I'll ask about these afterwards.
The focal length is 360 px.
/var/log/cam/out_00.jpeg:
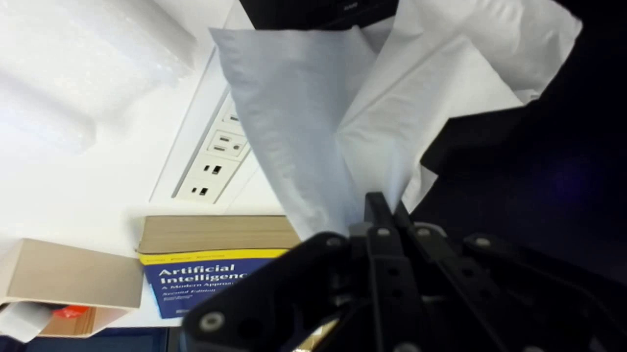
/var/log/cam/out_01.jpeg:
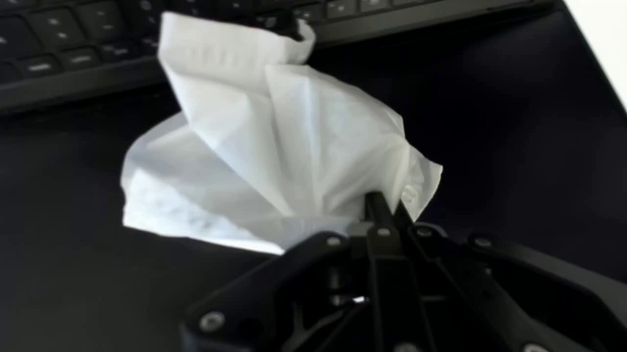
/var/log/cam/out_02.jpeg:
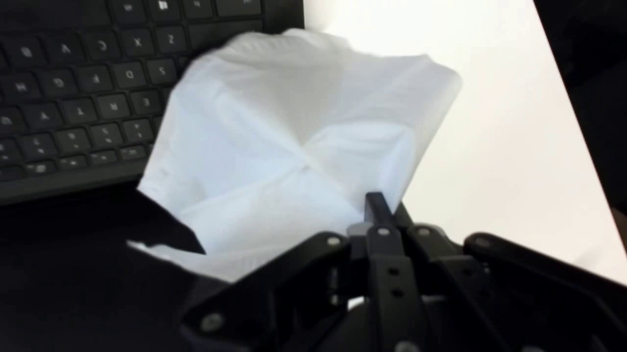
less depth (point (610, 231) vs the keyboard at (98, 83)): The keyboard at (98, 83)
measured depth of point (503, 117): 359 mm
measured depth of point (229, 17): 228 mm
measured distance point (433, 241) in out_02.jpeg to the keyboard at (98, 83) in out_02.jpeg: 214 mm
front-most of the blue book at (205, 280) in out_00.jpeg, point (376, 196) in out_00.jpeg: Point (376, 196) in out_00.jpeg
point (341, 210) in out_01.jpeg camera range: 172 mm
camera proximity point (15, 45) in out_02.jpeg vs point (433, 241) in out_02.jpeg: Point (433, 241) in out_02.jpeg
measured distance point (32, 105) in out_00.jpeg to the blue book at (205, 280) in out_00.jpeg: 281 mm
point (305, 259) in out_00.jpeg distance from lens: 110 mm
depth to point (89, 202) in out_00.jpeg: 338 mm
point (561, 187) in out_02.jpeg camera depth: 450 mm
